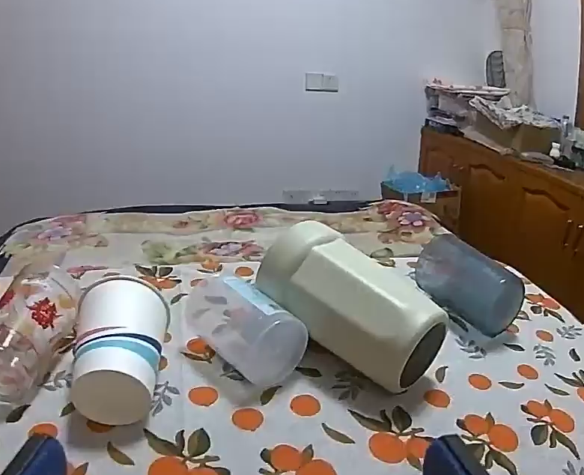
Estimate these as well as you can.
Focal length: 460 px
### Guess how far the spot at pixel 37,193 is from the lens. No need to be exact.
7ft

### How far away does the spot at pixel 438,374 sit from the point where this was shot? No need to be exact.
1ft

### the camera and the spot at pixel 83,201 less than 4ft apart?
No

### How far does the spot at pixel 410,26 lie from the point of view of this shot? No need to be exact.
7ft

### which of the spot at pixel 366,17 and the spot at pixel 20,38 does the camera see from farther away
The spot at pixel 366,17

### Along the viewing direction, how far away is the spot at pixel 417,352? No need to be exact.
1ft

